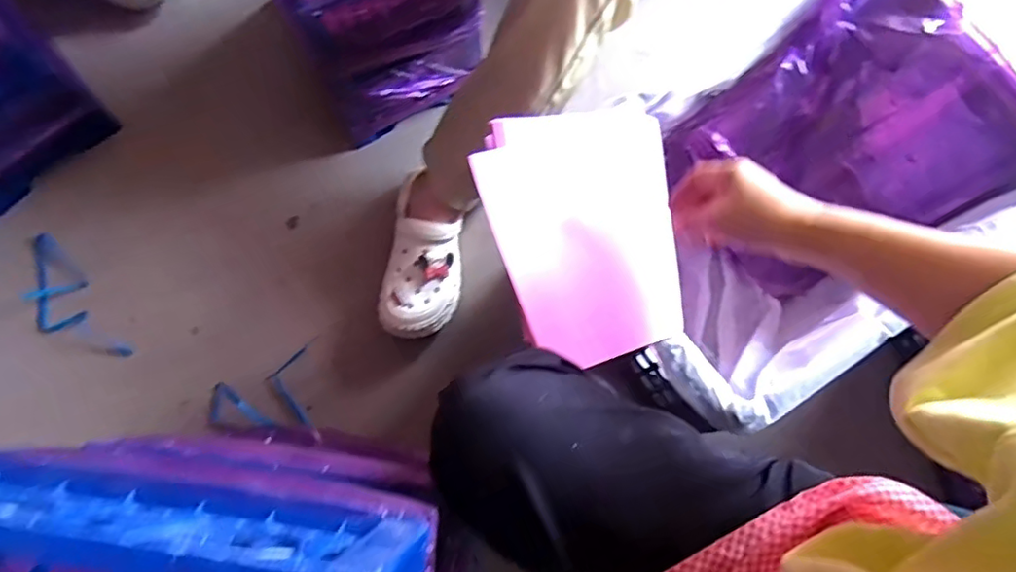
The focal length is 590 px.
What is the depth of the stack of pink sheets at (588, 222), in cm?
59.5
